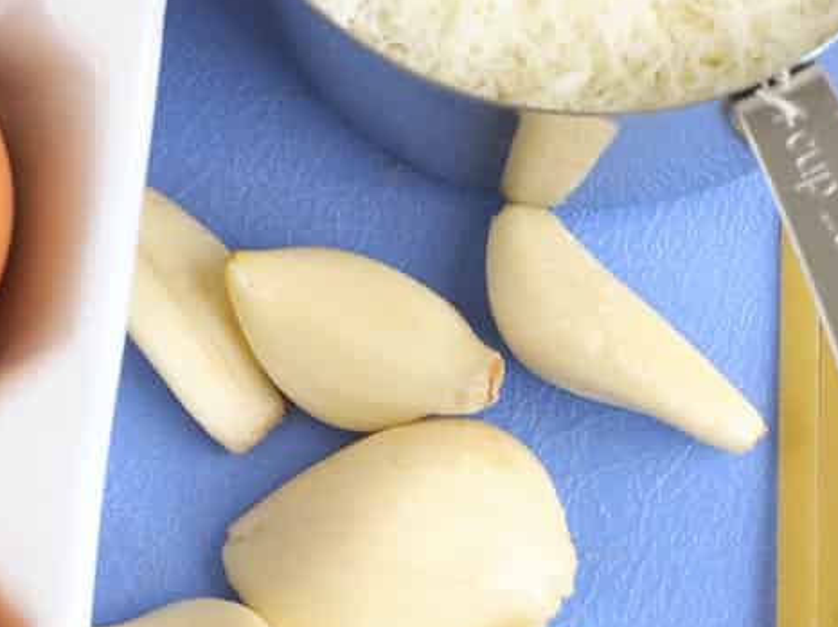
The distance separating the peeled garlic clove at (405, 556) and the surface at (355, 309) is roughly 30 mm.
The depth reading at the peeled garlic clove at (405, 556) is 458 mm.
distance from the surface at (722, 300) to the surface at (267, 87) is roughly 59 mm
